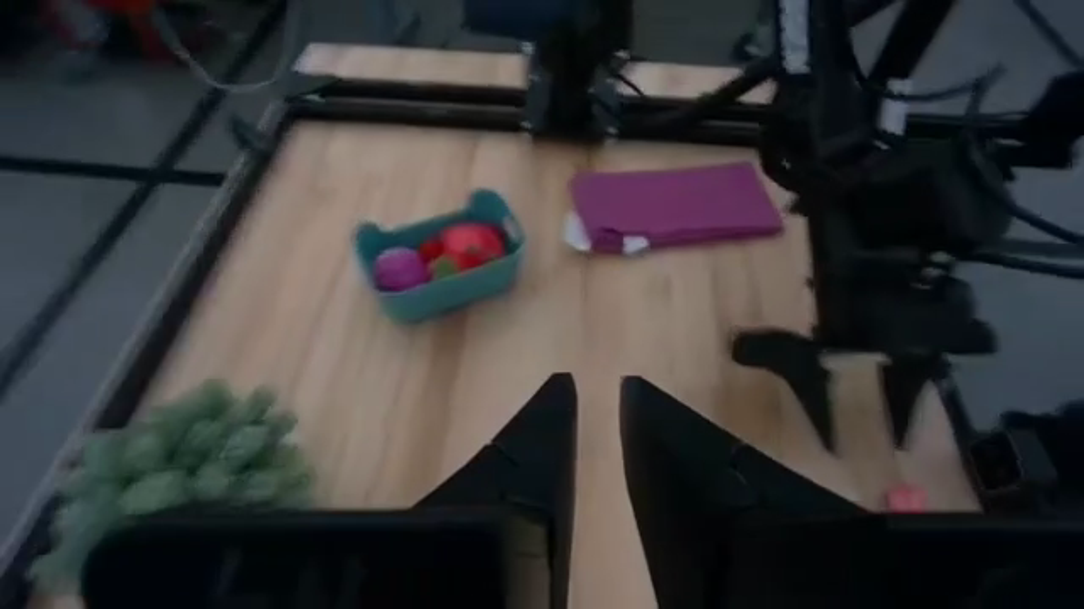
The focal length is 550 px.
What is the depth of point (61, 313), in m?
1.507
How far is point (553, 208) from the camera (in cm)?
63.2
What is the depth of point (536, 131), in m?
0.691
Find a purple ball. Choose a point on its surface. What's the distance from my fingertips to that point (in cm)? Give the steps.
Where the fingertips would meet: at (596, 405), depth ~ 11.0 cm
Purple ball: at (400, 271), depth ~ 51.5 cm
Forward = object depth - fingertip depth = 51.5 - 11.0 = 40.5 cm
Right of the fingertips ~ -14.6 cm
Down from the fingertips ~ -5.5 cm
Straight-line distance = sqrt(forward**2 + right**2 + down**2) = sqrt(40.5**2 + (-14.6)**2 + (-5.5)**2) = 43.4 cm
